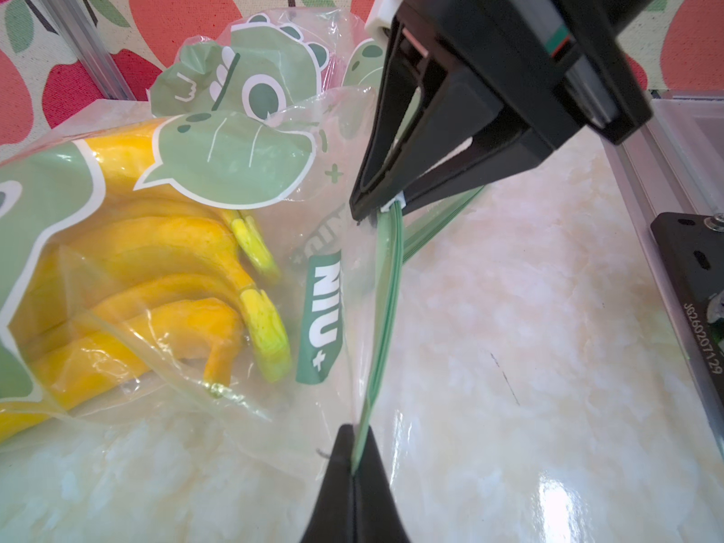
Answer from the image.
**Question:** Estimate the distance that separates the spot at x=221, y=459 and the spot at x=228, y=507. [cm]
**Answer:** 2 cm.

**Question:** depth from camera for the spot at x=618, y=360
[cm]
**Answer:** 18 cm.

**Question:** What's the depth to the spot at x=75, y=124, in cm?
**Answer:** 43 cm.

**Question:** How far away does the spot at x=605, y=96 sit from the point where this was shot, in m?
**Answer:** 0.09 m.

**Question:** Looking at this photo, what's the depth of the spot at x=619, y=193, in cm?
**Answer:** 26 cm.

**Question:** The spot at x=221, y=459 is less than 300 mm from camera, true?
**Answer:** Yes.

